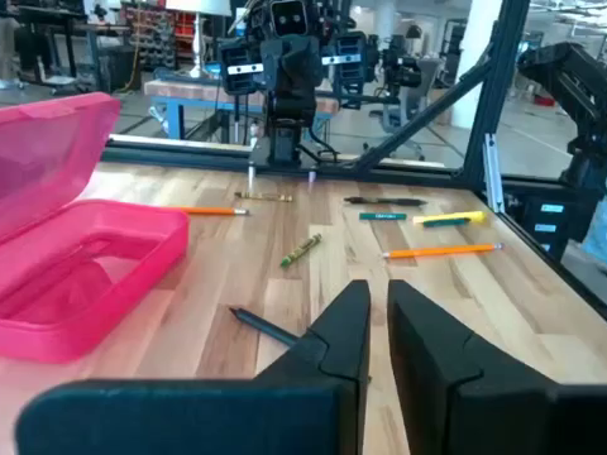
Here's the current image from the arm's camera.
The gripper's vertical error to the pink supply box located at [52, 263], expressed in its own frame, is 4.5 inches down.
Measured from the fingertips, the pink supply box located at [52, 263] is 16.8 inches away.
